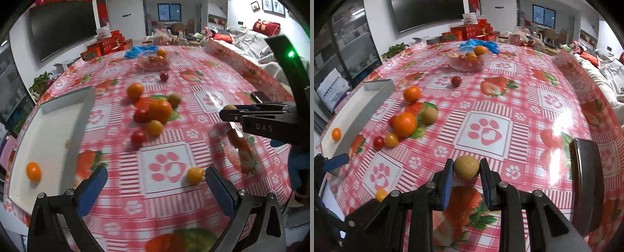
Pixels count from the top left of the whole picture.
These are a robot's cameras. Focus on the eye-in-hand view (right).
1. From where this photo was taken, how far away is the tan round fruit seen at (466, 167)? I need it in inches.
4.1
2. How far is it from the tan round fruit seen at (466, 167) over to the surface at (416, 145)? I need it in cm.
9.9
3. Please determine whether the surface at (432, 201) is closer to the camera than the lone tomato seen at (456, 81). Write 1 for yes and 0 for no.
1
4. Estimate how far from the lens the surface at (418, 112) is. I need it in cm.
21.0
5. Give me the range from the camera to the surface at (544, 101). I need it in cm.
20.0
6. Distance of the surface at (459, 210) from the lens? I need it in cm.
11.1
